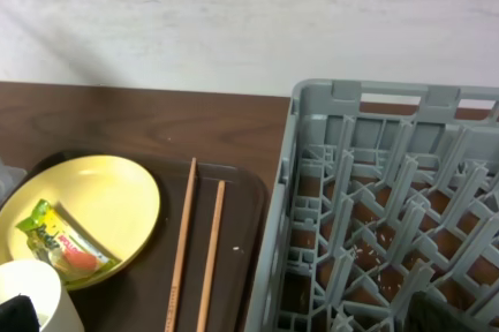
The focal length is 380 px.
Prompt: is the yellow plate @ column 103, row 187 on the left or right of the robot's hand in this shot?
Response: Left

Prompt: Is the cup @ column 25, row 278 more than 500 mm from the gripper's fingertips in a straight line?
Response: No

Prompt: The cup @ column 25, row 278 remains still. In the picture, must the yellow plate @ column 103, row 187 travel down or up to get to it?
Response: Down

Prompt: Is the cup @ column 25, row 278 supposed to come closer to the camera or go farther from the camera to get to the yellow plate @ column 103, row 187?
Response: Farther

